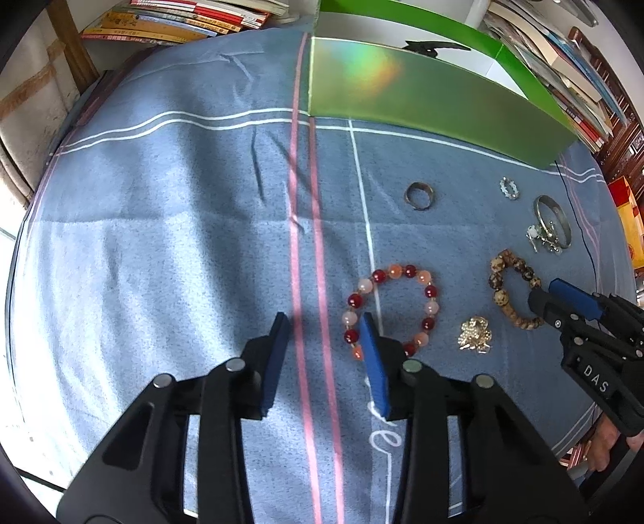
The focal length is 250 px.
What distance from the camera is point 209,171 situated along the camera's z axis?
5.95 inches

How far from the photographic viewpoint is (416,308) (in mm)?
134

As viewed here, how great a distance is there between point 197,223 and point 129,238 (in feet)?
0.193

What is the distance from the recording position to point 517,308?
138 mm

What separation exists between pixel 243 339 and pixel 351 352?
0.189ft

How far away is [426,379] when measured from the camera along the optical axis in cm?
6.7

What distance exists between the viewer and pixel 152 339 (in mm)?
116

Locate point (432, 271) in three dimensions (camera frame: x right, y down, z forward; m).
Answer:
(0.068, 0.010, 0.142)

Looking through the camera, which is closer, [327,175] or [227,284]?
[227,284]

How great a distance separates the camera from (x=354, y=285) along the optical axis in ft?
0.447

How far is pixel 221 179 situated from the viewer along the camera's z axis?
0.151 metres

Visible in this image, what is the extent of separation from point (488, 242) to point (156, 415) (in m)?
0.208

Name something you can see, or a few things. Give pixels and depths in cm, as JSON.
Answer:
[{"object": "blue striped cloth", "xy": [161, 242], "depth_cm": 13.5}, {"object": "open green cardboard box", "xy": [423, 97], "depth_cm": 14.4}]

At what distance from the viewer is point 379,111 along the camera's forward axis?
0.542ft

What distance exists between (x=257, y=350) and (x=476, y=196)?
0.609 feet

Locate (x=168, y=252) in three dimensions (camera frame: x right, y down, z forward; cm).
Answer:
(-9.5, -0.2, 13.3)

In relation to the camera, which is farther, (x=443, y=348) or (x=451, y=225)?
(x=451, y=225)
